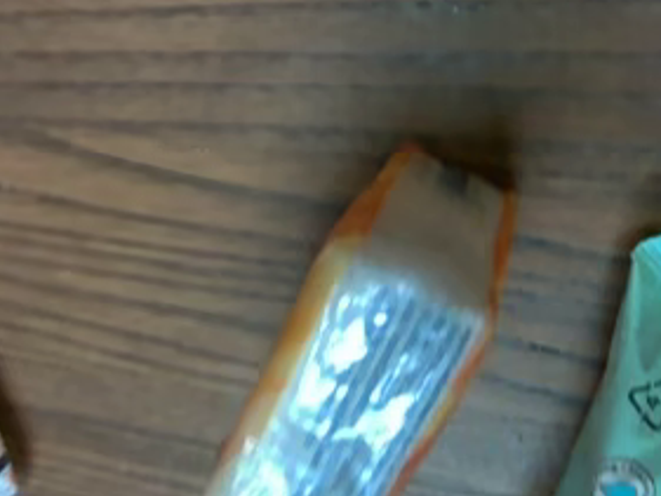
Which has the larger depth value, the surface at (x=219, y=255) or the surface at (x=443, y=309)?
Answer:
The surface at (x=219, y=255)
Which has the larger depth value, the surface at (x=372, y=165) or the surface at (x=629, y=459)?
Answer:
The surface at (x=372, y=165)
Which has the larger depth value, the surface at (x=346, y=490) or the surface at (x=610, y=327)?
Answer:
The surface at (x=610, y=327)
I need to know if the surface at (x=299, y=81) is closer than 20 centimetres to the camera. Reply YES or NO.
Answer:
YES
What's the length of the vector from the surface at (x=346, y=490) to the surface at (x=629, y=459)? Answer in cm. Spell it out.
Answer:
Five centimetres
